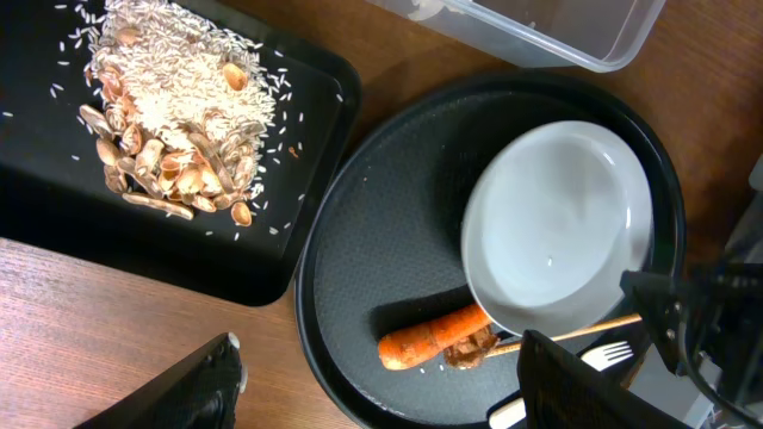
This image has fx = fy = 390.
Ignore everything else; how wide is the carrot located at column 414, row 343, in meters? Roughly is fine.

0.03 m

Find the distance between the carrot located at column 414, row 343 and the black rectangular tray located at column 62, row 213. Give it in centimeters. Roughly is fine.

29 cm

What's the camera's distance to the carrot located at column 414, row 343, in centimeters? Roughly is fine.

33 cm

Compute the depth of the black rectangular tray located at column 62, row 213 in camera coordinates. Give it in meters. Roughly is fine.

0.28 m

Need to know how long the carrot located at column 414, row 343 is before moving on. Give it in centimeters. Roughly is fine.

10 cm

